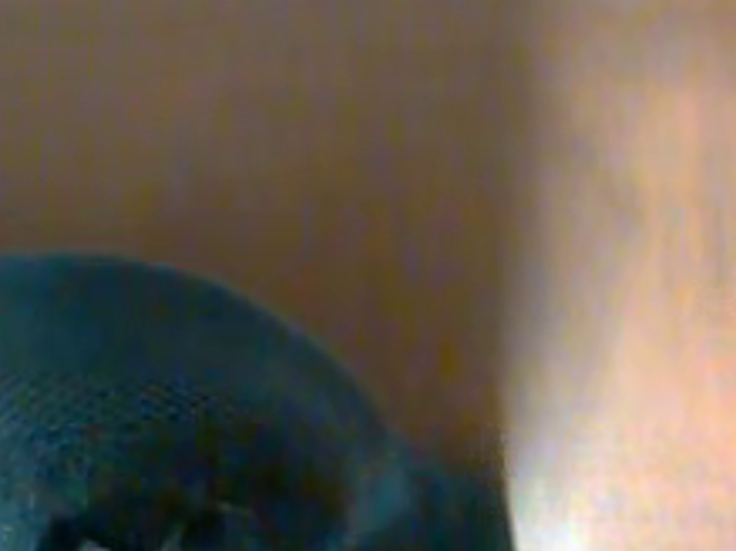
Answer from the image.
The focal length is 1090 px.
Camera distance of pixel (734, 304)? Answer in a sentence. Measured from the camera, pixel (734, 304) is 180 mm away.
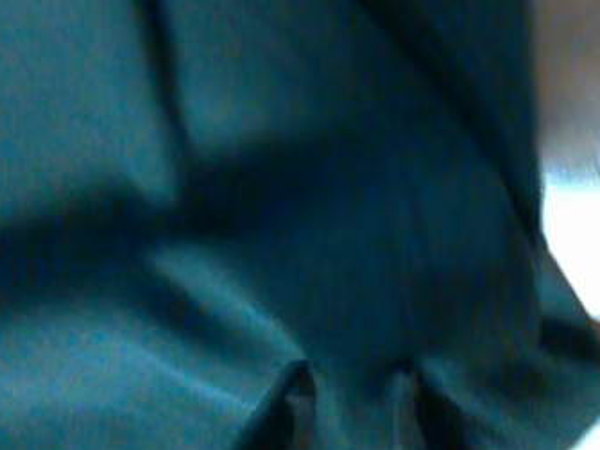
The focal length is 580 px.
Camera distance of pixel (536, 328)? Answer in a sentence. Measured from the camera, pixel (536, 328) is 122 mm away.
